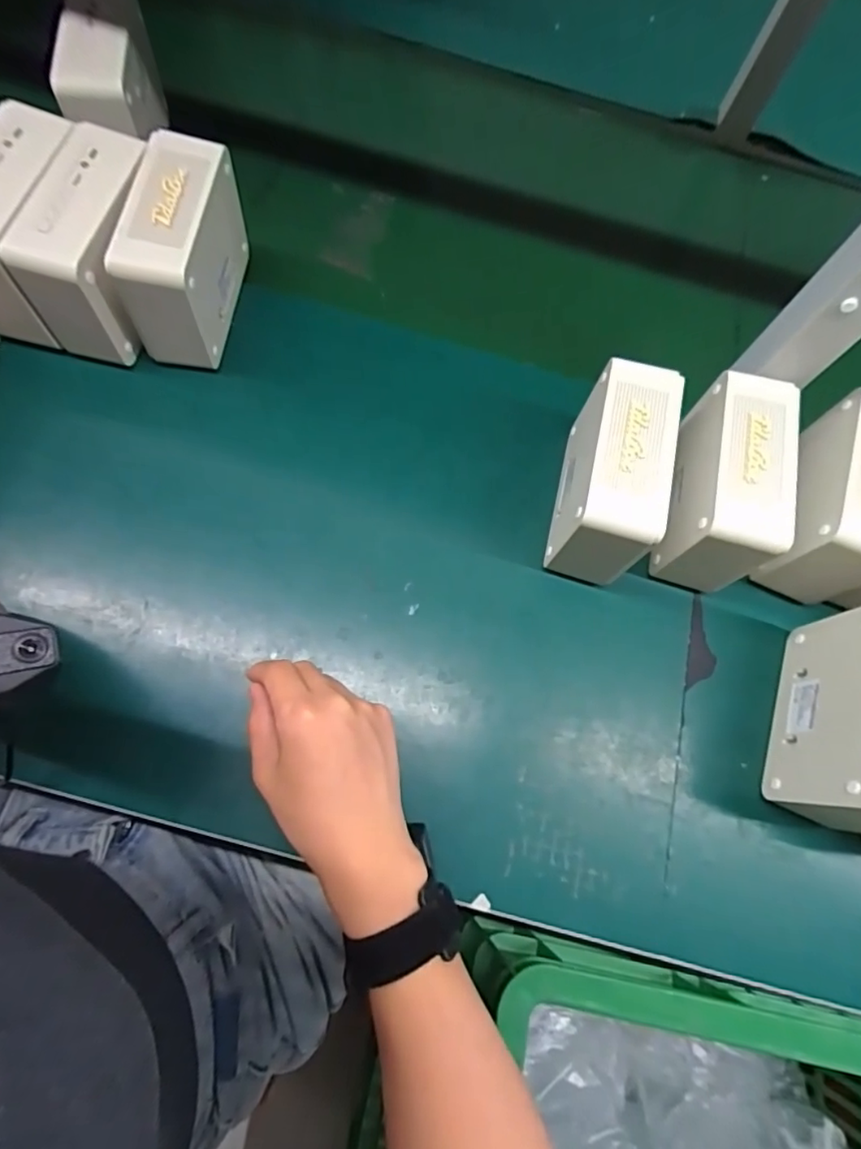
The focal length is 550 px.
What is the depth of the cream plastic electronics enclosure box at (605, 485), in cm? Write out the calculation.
Opposite edges: (642, 363), (597, 585)
Actual span ≈ 17.3 cm
Span in the image = √((642 − 597)² + (585 − 363)²) = 227 px
Distance = focal length × actual span ÷ span in the image = 550 × 17.3 ÷ 227 = 41.9 cm
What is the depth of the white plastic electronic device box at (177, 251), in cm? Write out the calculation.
Opposite edges: (210, 141), (151, 359)
Actual span ≈ 18.1 cm
Span in the image = √((210 − 151)² + (359 − 141)²) = 226 px
Distance = focal length × actual span ÷ span in the image = 550 × 18.1 ÷ 226 = 44.0 cm
